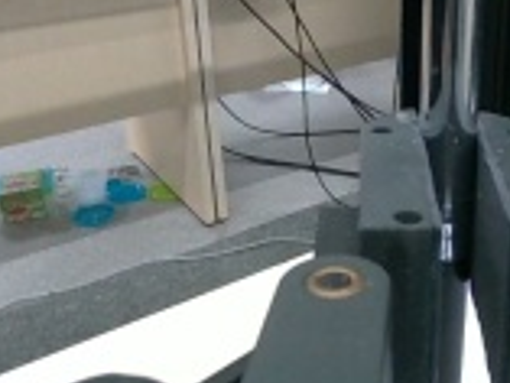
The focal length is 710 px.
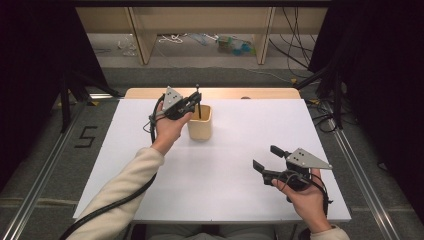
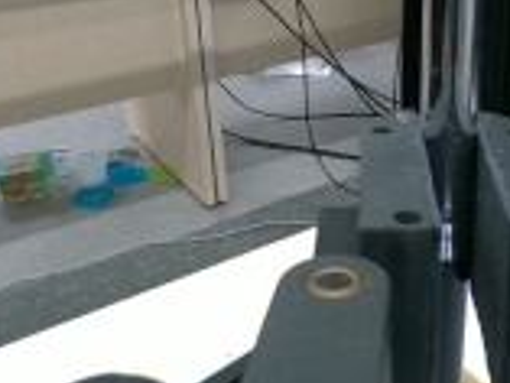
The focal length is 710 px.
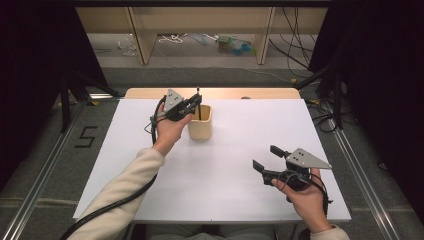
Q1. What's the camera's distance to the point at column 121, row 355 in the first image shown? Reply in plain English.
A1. I'd estimate 43.5 centimetres.

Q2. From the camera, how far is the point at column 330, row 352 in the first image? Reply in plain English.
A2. It's 6.7 centimetres away.

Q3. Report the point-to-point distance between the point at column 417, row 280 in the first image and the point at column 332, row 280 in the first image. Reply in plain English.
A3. It comes to 1.3 centimetres.

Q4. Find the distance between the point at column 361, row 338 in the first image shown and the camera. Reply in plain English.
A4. It's roughly 6.8 centimetres from the lens.

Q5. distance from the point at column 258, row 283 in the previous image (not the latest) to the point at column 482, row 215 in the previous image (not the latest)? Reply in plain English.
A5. Roughly 35.8 centimetres.

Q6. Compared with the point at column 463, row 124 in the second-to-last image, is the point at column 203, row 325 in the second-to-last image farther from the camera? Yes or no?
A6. yes

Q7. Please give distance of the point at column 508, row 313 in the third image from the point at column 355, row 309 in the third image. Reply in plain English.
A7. Straight line: 2.2 centimetres.

